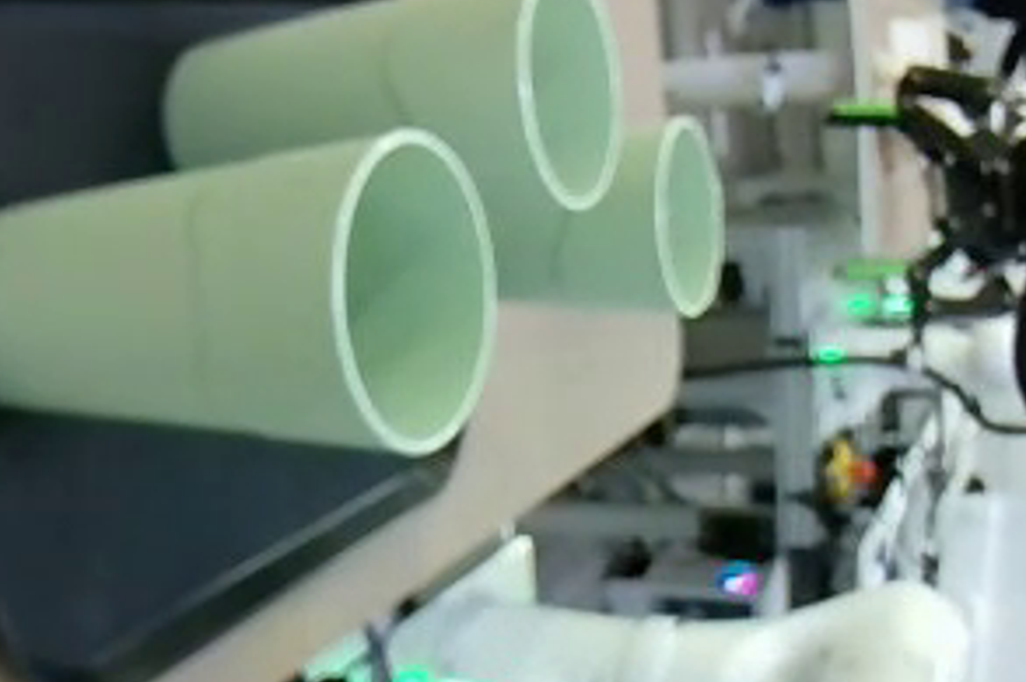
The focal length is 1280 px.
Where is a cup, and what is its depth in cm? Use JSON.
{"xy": [302, 292], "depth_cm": 30.5}
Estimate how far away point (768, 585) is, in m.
2.743
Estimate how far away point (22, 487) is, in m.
0.421
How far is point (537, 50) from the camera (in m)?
0.461
